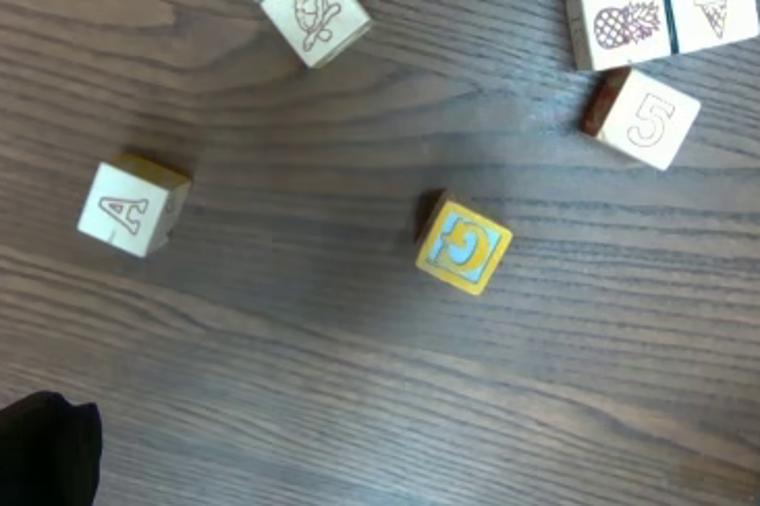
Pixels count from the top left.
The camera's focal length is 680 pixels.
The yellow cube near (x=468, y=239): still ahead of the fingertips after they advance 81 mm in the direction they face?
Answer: Yes
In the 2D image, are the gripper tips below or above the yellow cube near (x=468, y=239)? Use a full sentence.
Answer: In the 2D image, the gripper tips are below the yellow cube near (x=468, y=239).
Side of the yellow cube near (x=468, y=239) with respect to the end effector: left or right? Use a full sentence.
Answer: From the hand's current position, the yellow cube near (x=468, y=239) is to the right.
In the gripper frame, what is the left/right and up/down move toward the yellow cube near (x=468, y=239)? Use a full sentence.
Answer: The in-plane displacement from the gripper axis to the yellow cube near (x=468, y=239) amounts to 24 mm to the right and 59 mm down.
